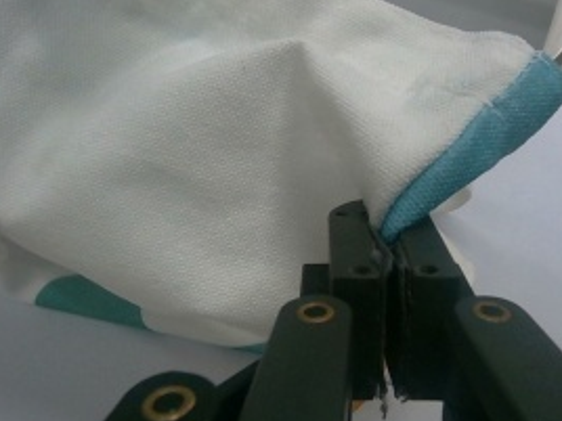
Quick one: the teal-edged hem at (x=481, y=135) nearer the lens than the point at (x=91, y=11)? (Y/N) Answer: Y.
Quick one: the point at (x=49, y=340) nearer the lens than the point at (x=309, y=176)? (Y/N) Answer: N.
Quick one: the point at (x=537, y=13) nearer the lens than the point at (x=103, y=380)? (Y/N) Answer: N.
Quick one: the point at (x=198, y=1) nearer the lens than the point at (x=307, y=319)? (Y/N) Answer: N.
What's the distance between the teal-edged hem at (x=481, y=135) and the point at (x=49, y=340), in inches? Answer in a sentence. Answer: I get 9.1 inches.
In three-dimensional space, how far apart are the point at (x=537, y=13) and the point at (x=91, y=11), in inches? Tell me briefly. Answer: Looks like 67.2 inches.
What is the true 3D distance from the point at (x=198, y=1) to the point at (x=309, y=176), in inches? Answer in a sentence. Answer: I'd say 3.6 inches.
